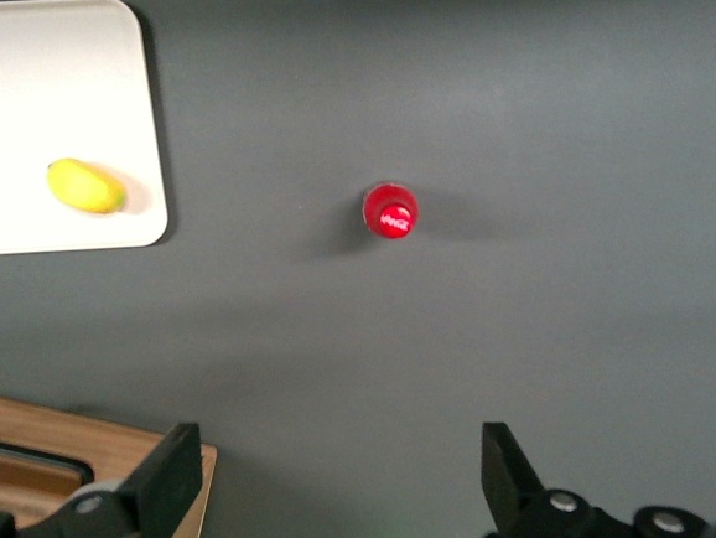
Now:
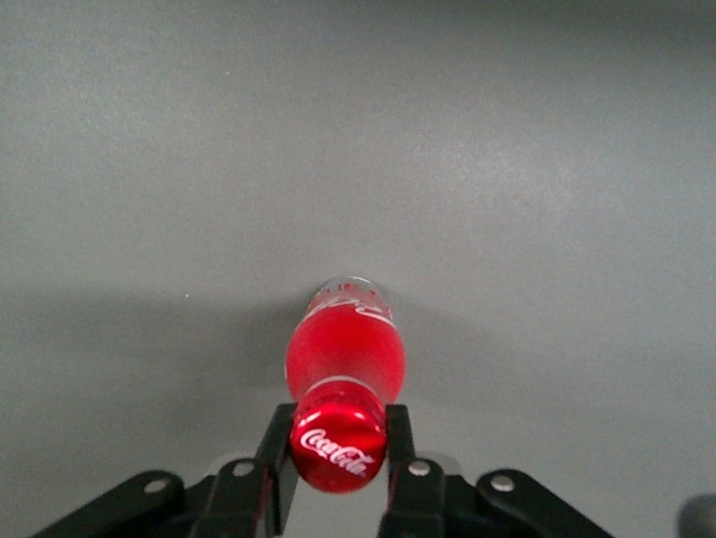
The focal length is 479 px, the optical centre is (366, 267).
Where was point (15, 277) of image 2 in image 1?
[205, 216]
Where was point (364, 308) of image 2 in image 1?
[399, 181]
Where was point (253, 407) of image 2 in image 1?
[347, 261]
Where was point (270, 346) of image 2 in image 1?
[350, 225]
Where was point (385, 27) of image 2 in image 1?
[378, 30]
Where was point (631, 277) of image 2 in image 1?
[548, 144]
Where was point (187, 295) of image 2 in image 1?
[299, 207]
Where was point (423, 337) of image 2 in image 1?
[434, 203]
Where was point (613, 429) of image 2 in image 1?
[554, 235]
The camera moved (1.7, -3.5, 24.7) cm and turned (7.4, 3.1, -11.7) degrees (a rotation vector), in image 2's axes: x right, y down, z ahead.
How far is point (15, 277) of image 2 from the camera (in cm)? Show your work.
Match in image 1: (205, 216)
Lens distortion: small
Without the rotation = (205, 216) rotated by (-7.4, -3.1, 11.7) degrees = (185, 243)
Disparity in x = 185 − 15 = 170 px
Pixels from centre = 185 − 366 = -181 px
Depth = (focal length × move right − pixels from centre × move ahead) / disparity = (479 × 1.7 − (-181) × 24.7) / 170 = (814.3 − (-4470.7)) / 170 = 5285 / 170 = 31.1 cm
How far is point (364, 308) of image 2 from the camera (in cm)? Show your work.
Match in image 1: (399, 181)
Lens distortion: small
Without the rotation = (399, 181) rotated by (-7.4, -3.1, 11.7) degrees = (383, 249)
Disparity in y = 249 − 308 = -59 px
Pixels from centre = 249 − 267 = -18 px
Depth = (focal length × move down − pixels from centre × move ahead) / disparity = (479 × (-3.5) − (-18) × 24.7) / (-59) = (-1676.5 − (-444.6)) / (-59) = -1231.9 / (-59) = 20.9 cm
